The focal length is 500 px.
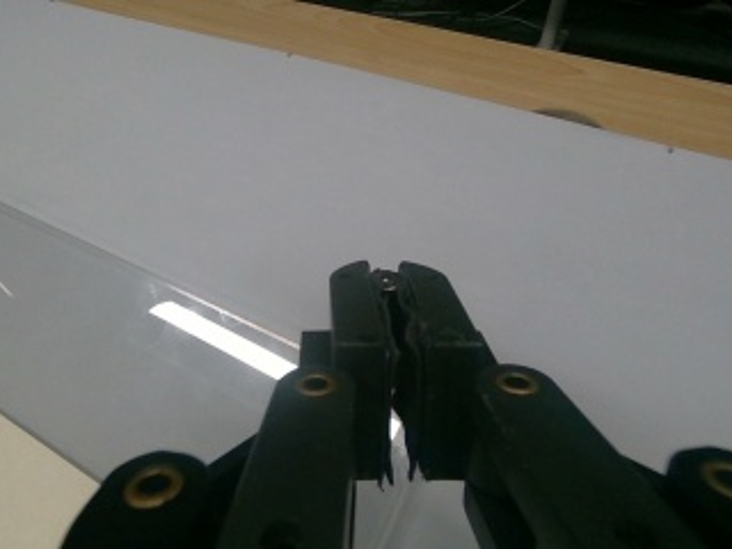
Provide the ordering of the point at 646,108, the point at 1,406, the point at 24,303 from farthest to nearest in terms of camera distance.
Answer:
the point at 646,108, the point at 24,303, the point at 1,406

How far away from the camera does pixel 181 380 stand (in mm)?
159

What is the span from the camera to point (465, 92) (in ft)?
0.955

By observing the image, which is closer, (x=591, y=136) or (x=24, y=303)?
(x=24, y=303)

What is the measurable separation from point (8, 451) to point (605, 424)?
18.0 centimetres

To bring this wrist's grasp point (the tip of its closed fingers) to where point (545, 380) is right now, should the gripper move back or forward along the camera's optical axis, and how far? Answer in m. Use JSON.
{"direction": "back", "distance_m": 0.040}

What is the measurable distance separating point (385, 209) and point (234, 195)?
0.066 m

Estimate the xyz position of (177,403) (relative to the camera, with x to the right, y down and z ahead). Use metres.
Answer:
(-0.060, 0.041, 0.155)

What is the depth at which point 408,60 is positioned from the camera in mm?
315

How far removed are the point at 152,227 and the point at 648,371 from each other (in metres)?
0.189

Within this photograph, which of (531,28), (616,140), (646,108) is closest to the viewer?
(616,140)

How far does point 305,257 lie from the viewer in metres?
0.191

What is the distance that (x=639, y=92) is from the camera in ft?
0.947

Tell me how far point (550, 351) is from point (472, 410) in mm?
104

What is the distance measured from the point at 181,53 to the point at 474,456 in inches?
11.57

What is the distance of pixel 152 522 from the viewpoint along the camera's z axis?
0.051m

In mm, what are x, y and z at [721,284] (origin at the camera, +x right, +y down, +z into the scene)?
(126, 4, 182)

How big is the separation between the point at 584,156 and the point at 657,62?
1.587m

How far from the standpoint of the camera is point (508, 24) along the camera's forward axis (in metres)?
1.611

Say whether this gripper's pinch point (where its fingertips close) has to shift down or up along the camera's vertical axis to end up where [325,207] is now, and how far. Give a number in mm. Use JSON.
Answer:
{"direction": "up", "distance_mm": 35}

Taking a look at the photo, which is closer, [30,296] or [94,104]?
[30,296]

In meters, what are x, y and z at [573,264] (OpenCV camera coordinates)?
(0.077, -0.004, 0.189)

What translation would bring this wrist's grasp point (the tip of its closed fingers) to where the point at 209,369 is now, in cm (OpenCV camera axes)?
(-5.5, 2.5, 4.9)

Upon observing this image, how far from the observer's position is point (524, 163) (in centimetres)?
22.3

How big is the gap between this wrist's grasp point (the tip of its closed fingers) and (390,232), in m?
0.090

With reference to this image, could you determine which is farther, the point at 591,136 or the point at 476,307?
the point at 591,136

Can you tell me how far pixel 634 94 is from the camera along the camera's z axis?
11.29 inches
